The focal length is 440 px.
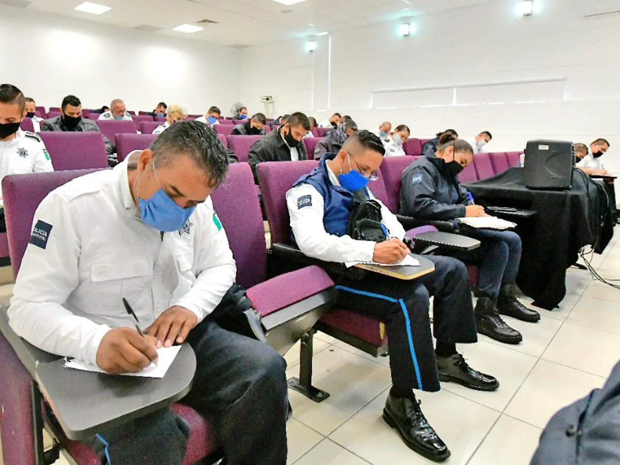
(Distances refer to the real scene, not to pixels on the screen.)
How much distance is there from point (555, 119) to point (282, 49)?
6985mm

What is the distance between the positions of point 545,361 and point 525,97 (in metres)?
6.87

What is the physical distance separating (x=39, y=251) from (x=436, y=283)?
1.44m

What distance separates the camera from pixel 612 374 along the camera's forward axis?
0.55 m

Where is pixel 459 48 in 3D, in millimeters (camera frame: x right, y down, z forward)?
(2810, -3475, 8629)

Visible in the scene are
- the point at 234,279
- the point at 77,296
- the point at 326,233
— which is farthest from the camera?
the point at 326,233

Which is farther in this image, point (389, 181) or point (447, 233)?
point (389, 181)

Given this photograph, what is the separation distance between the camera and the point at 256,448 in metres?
1.00

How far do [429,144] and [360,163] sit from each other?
210 centimetres

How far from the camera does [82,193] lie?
1.00 m

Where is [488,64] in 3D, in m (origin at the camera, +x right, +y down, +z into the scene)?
(3.21, -3.04, 8.31)

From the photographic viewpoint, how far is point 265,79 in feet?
40.6

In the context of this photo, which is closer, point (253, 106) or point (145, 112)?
point (145, 112)

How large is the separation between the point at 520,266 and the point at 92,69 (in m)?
10.0

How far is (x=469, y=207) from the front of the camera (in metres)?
2.71

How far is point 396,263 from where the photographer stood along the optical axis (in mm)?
1612

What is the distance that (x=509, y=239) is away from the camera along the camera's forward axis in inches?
105

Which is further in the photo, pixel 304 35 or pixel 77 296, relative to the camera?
pixel 304 35

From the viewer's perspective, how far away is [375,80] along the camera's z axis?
9.97 meters

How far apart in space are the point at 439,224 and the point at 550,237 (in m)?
1.02

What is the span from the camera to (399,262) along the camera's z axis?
1620mm

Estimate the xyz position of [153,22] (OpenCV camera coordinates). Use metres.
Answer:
(-3.51, -4.70, 9.57)

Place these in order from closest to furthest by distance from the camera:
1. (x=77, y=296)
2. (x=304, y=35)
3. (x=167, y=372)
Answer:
(x=167, y=372)
(x=77, y=296)
(x=304, y=35)
